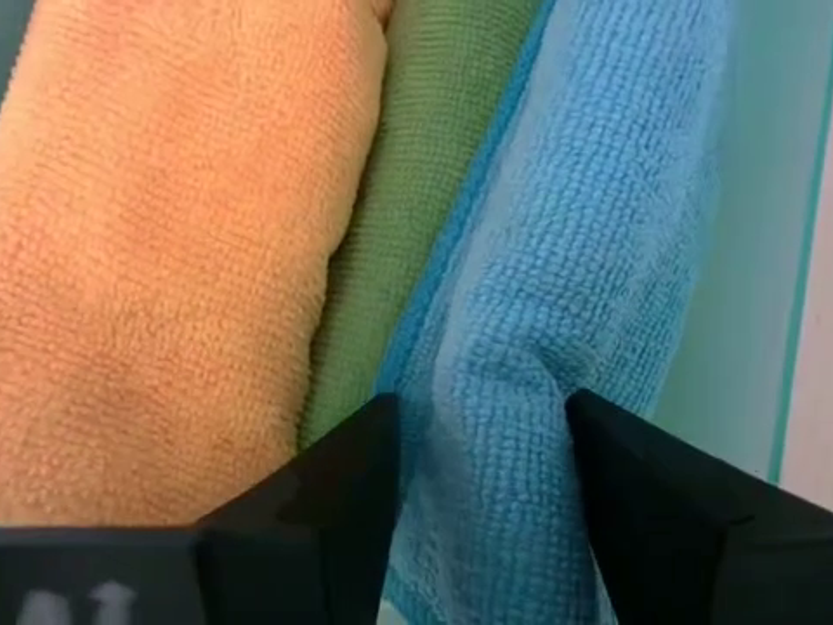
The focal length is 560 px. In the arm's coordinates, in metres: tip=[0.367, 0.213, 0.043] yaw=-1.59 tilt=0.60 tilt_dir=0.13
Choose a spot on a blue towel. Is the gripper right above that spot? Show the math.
Blue towel: at (563, 261)
Where the gripper would land: (478, 416)
Gap right in the image ≈ 0.015 m
Gap up in the image ≈ 0.026 m
Image right, in the arm's axes = (cos(yaw), sin(yaw)) = (cos(-1.59), sin(-1.59)) = (-0.019, -1.000)
Image up, in the arm's axes = (-sin(yaw), cos(yaw)) = (1.000, -0.019)
Move = gap right * image right + gap up * image up = 0.015 * (-0.019, -1.000) + 0.026 * (1.000, -0.019) = (0.026, -0.015) m
Target = tip + move = (0.367, 0.213) + (0.026, -0.015) = (0.393, 0.198) m
Length of the move = sqrt(0.026^2 + (-0.015)^2) = 0.030 m
Lined up (within 0.02 m)? 0.030 >= 0.02, so no
